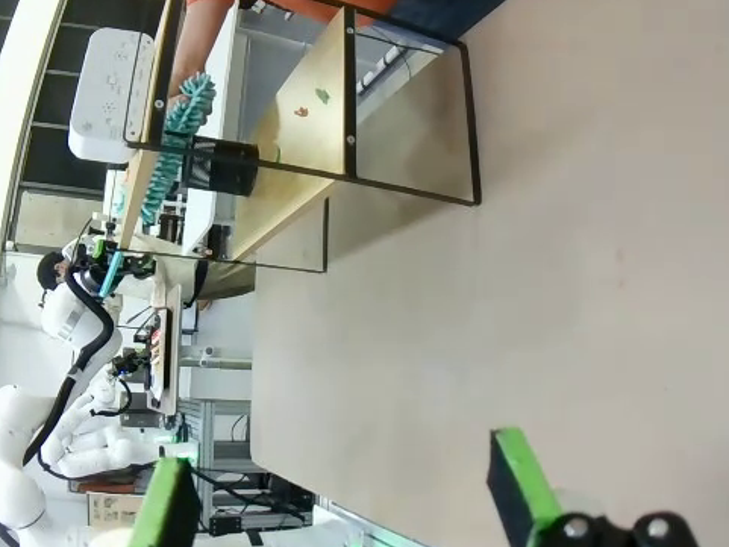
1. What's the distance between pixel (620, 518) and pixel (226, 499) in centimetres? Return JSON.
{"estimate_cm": 249.9}
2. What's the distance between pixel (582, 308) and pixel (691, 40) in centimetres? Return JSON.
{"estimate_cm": 23.7}
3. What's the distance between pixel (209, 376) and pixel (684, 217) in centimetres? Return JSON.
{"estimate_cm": 308.5}
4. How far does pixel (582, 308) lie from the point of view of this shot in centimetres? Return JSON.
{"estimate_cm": 42.8}
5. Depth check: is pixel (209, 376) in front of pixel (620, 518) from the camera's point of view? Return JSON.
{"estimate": false}
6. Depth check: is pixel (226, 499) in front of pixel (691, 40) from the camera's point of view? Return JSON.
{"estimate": false}
